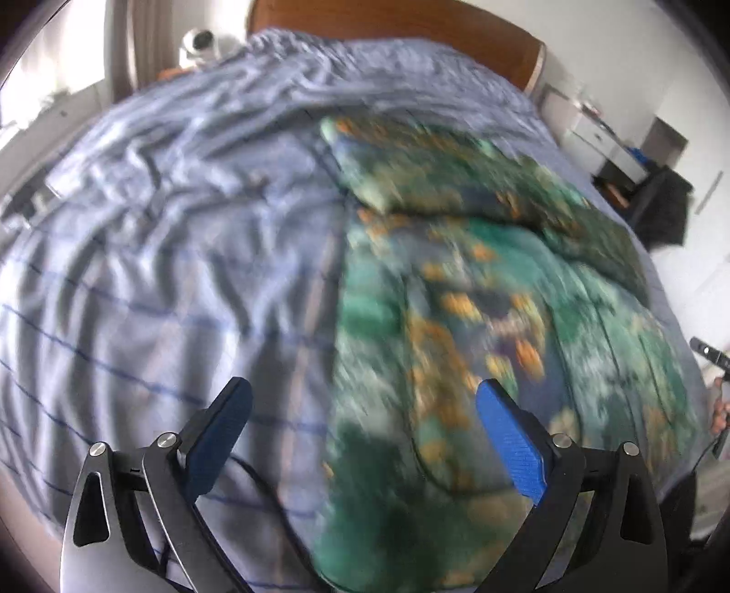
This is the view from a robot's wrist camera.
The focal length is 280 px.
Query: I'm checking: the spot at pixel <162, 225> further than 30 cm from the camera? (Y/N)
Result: N
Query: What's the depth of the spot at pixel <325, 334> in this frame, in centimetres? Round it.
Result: roughly 17 cm
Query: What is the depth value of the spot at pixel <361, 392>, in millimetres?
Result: roughly 131 mm
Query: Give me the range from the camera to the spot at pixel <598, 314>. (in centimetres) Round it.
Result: roughly 22 cm
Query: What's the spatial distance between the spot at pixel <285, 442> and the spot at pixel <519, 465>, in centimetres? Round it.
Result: roughly 11 cm
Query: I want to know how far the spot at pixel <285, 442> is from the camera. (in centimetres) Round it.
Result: roughly 13 cm
